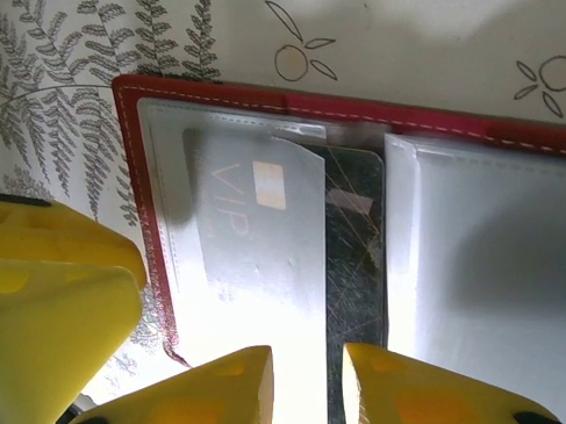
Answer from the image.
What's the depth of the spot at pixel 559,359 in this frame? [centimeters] 8.6
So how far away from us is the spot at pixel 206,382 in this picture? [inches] 3.0
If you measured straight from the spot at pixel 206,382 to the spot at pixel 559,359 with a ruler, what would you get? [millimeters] 67
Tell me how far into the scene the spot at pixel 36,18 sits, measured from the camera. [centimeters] 14.7
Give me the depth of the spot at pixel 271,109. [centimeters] 10.3
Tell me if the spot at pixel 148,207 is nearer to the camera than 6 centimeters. nope
